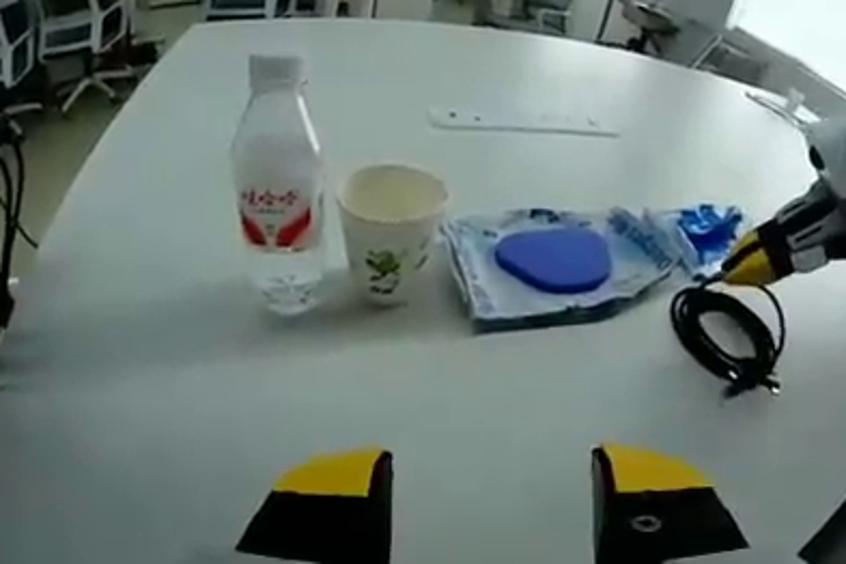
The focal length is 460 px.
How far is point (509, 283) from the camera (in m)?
0.35
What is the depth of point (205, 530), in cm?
16.5
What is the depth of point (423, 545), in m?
0.19
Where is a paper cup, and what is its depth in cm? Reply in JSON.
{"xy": [390, 203], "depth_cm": 31.4}
